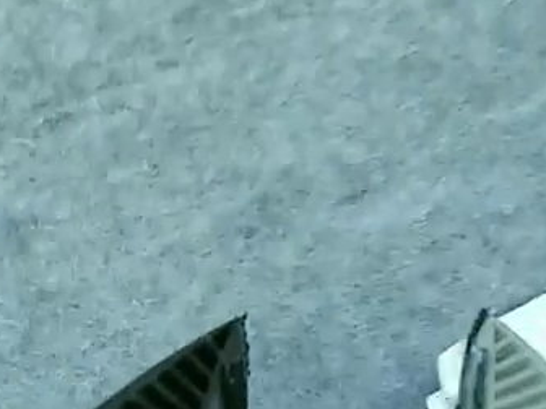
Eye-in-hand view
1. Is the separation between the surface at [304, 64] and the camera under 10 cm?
No.
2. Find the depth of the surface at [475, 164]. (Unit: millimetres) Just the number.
188
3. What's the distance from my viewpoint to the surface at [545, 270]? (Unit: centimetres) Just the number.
19.5
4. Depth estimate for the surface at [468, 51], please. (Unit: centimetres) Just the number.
18.0
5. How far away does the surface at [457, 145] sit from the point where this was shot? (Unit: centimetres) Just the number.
18.7
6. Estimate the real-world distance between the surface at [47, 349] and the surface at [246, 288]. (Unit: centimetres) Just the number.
6.1
